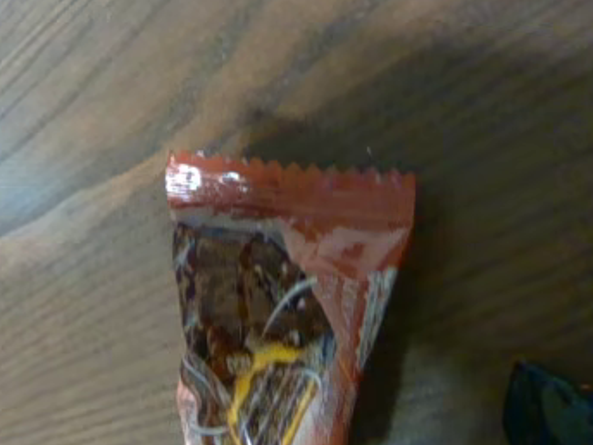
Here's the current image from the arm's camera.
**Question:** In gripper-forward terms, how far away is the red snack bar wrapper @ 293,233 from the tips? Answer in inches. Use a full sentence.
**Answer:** For the fingertips to be even with the red snack bar wrapper @ 293,233, the arm must advance 1.0 inches.

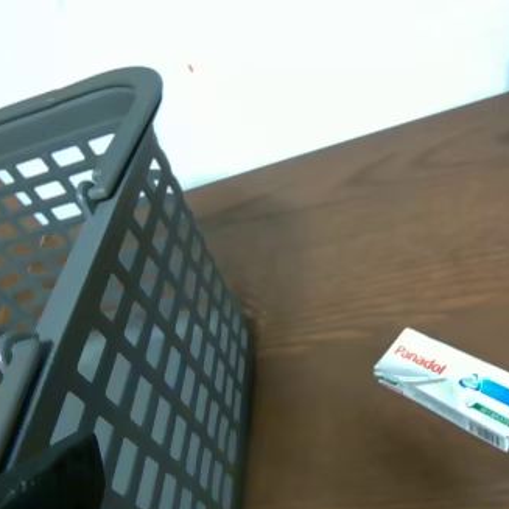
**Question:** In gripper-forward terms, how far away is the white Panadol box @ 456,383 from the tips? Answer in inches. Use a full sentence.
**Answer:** For the fingertips to be even with the white Panadol box @ 456,383, the arm must advance 9.7 inches.

